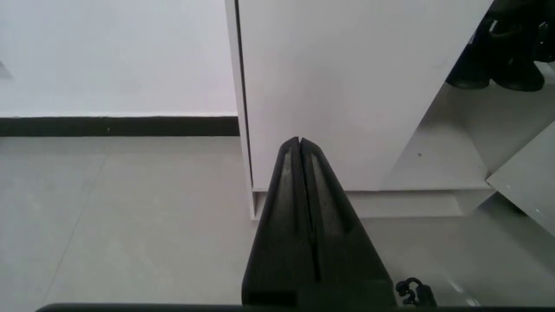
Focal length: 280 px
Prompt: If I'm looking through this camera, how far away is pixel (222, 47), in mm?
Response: It's roughly 482 mm from the lens.

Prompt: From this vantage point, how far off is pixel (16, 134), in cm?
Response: Somewhere near 61.1 cm.

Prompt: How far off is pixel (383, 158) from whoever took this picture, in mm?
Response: 380 mm, roughly.

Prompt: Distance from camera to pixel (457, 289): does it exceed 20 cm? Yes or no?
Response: yes

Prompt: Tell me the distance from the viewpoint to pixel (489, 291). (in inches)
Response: Looks like 19.3 in.

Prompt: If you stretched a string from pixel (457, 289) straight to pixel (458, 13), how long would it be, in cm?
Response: Just about 46.5 cm.

